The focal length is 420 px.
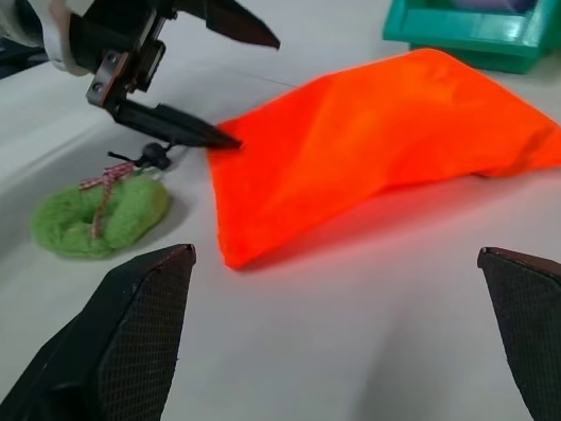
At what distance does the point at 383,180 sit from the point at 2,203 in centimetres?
27.1

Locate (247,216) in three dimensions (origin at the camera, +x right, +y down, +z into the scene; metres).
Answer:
(-0.017, 0.004, 0.225)

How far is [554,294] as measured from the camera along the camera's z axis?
7.1 centimetres

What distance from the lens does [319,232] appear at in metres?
0.211

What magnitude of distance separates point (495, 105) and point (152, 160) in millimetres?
217

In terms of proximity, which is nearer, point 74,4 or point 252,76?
point 74,4

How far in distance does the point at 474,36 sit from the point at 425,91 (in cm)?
8.4

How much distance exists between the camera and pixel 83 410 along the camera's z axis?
0.181 ft

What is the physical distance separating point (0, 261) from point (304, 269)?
0.186 meters

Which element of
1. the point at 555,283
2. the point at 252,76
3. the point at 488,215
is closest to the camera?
the point at 555,283

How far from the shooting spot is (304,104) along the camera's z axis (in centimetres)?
28.9

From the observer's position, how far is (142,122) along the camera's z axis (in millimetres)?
269

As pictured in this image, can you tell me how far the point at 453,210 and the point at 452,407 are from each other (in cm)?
9.8

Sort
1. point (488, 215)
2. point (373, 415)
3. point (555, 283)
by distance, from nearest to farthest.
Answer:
point (555, 283) → point (373, 415) → point (488, 215)

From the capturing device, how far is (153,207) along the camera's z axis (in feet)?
0.793

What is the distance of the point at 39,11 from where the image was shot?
0.219 meters

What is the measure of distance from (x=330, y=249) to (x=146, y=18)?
0.548 feet

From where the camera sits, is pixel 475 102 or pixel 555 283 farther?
pixel 475 102

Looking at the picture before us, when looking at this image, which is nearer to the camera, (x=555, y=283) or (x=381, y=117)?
(x=555, y=283)

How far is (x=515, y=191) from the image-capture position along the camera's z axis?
202 mm

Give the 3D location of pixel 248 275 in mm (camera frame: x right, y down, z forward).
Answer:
(-15, 31, 201)

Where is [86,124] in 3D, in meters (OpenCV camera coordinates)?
(-0.177, -0.078, 0.392)

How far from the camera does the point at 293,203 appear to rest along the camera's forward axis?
218 mm
